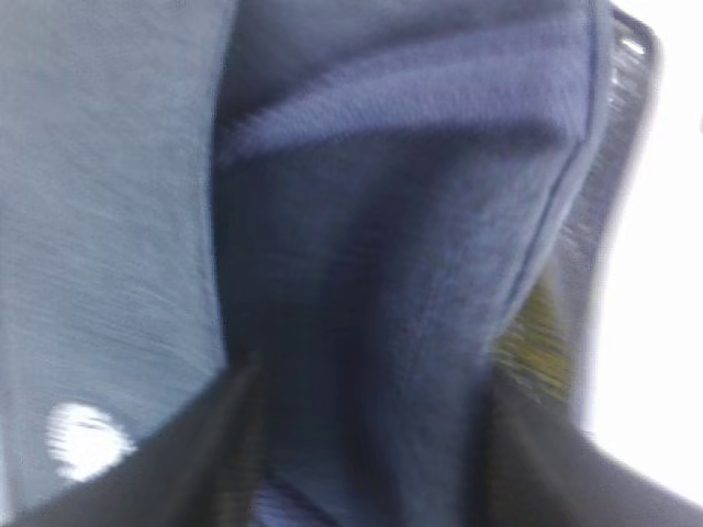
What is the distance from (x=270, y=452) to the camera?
11.6 centimetres

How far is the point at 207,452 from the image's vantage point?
0.258 ft

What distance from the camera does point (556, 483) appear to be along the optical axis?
0.071 m

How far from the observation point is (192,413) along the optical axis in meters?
0.089

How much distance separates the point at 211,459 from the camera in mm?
79

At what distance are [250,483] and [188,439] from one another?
29 millimetres

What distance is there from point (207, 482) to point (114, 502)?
14 mm

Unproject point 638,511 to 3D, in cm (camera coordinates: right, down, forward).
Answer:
(3.4, 3.1, 6.4)

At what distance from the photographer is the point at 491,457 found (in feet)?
0.314

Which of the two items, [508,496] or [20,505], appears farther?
[20,505]

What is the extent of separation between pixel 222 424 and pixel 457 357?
0.139 feet

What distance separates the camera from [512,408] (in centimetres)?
9.1

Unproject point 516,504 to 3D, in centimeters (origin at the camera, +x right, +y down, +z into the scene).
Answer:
(2.5, 4.0, 8.3)

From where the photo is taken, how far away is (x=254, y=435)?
0.106m

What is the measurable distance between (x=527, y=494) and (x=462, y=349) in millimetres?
27

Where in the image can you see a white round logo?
(82,440)

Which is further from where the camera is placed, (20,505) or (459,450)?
(20,505)
